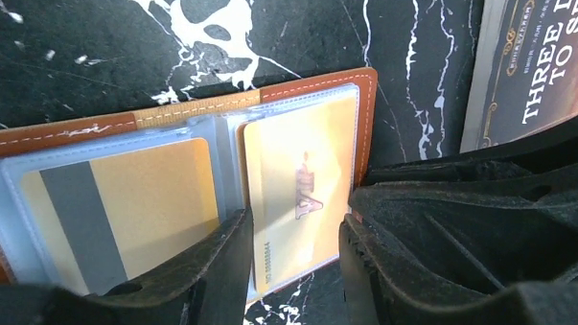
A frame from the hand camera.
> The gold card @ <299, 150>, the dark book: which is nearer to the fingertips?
gold card
